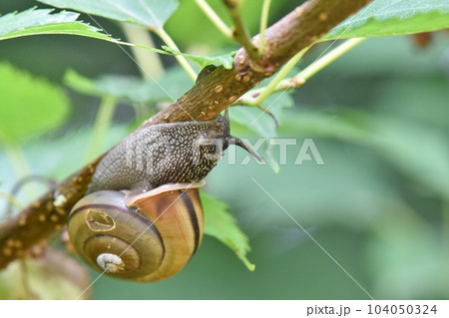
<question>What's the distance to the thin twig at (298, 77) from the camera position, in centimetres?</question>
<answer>19.8 centimetres</answer>
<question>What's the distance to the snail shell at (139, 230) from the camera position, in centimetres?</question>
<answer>19.5 centimetres</answer>
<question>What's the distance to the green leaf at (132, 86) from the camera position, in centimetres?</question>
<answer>27.5 centimetres</answer>
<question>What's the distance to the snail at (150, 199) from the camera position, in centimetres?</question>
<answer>19.6 centimetres</answer>
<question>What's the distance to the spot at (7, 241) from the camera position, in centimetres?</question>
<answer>21.4 centimetres</answer>
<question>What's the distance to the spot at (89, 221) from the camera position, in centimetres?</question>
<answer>19.6 centimetres</answer>
